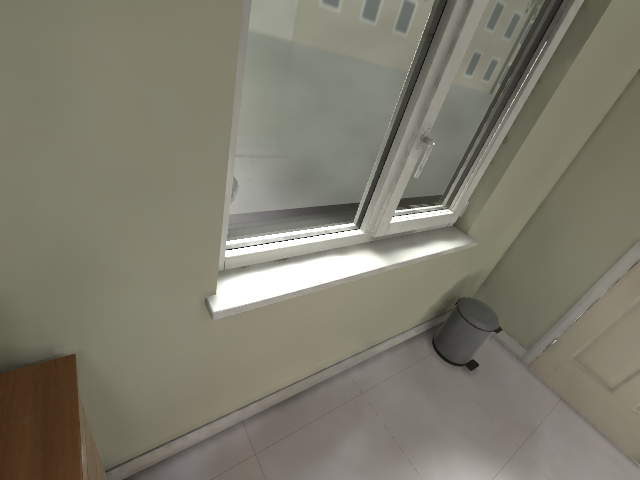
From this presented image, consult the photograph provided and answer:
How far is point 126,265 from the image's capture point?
642mm

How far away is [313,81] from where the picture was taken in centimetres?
253.1

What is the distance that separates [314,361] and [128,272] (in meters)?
1.01

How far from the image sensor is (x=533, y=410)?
1805 millimetres

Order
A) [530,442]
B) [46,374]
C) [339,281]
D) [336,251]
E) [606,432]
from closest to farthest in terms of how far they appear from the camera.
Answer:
[46,374], [339,281], [336,251], [530,442], [606,432]

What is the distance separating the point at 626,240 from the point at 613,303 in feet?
1.15

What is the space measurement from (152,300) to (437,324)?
6.445ft

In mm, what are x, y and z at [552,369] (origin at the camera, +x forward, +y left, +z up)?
(1962, -1468, -818)

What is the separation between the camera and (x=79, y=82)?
43.6 cm

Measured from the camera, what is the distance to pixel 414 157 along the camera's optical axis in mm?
1052

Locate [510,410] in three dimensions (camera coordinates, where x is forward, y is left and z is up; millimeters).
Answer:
(1766, -1082, -969)

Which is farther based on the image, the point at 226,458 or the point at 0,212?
the point at 226,458

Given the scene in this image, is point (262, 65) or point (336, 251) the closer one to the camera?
point (336, 251)

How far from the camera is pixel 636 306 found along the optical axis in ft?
5.30

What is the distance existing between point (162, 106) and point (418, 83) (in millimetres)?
730

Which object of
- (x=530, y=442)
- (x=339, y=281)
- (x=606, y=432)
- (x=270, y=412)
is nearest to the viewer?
(x=339, y=281)

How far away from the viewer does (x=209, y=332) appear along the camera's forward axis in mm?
913

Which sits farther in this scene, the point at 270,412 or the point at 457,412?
the point at 457,412

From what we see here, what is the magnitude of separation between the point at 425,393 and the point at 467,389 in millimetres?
292

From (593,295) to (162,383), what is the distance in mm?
2156

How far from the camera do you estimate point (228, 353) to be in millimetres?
1031

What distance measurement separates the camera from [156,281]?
27.77 inches

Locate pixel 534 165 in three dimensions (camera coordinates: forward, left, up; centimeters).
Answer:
(148.9, -102.8, 35.7)
